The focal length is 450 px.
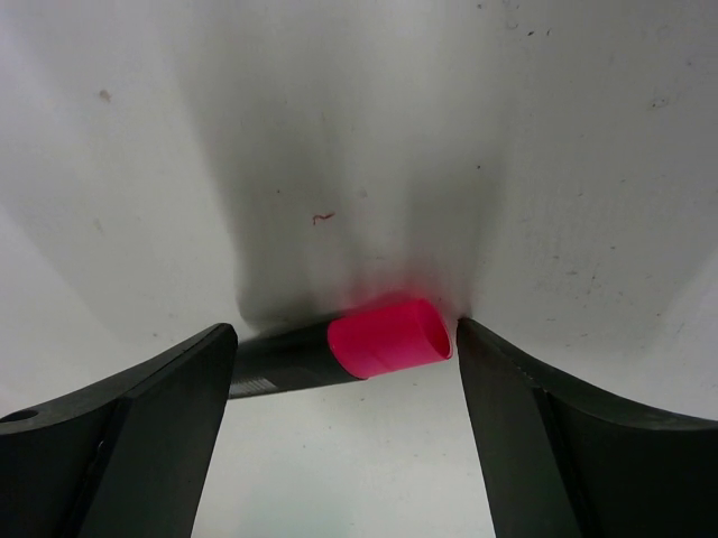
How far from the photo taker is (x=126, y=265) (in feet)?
0.49

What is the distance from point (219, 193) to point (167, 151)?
1.7cm

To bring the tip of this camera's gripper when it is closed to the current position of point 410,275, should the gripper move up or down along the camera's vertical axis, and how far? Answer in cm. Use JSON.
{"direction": "up", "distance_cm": 1.8}

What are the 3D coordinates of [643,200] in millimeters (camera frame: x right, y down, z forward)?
(70, -18, 108)

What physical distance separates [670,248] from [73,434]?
140 mm

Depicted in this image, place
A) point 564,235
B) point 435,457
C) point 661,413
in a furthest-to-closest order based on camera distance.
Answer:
point 435,457 → point 564,235 → point 661,413

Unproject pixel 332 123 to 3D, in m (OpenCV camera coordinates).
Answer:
(-0.007, -0.035, 0.103)

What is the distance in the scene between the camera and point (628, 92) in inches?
3.55

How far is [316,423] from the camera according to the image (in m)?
0.22

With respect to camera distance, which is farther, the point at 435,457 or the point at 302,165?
the point at 435,457

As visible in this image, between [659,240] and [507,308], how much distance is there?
46mm

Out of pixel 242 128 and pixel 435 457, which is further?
pixel 435 457

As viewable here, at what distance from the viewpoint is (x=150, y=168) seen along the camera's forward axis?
0.12 meters

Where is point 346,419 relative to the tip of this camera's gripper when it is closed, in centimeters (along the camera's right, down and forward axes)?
(-0.2, 5.2, 6.6)

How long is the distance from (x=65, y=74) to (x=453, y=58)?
0.09 metres

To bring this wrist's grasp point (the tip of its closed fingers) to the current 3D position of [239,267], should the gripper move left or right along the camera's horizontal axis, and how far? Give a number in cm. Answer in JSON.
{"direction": "left", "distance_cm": 3.4}

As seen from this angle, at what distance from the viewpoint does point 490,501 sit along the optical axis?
11.4 centimetres

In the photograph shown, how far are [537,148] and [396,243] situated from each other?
0.149 feet

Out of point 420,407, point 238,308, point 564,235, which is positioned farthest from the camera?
point 420,407

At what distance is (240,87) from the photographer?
3.91 inches

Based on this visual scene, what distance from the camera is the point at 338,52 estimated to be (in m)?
0.09

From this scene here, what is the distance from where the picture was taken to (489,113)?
0.318 feet

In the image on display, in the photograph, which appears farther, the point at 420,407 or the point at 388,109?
the point at 420,407

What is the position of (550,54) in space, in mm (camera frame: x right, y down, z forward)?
(37, -43, 87)

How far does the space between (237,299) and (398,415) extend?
0.318ft

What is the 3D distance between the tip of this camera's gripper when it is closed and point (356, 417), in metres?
0.08

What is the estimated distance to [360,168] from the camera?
4.37 inches
